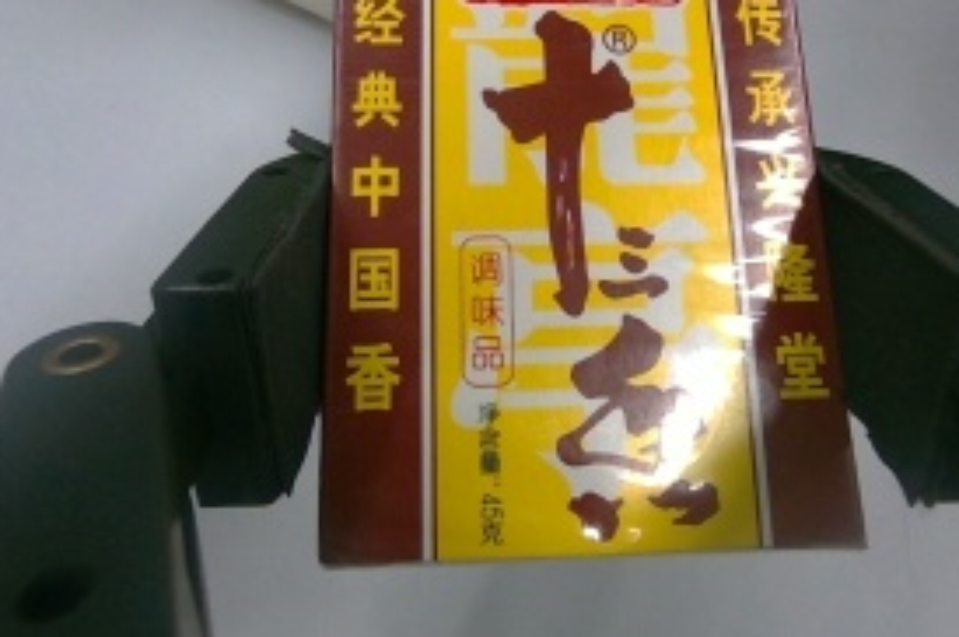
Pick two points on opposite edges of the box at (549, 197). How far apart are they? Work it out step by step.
Actual span ≈ 5.3 cm
Edge pixels: (334, 197), (817, 197)
Apparent span = 817 - 334 = 483 px
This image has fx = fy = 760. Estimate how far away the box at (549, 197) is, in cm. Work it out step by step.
Depth = focal length * actual span / apparent span = 760 * 5.3 / 483 = 8.3 cm
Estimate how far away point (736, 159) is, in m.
0.084
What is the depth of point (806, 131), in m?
0.086
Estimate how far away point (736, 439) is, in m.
0.077
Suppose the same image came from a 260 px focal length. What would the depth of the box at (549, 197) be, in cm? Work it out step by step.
Depth = focal length * actual span / apparent span = 260 * 5.3 / 483 = 2.9 cm
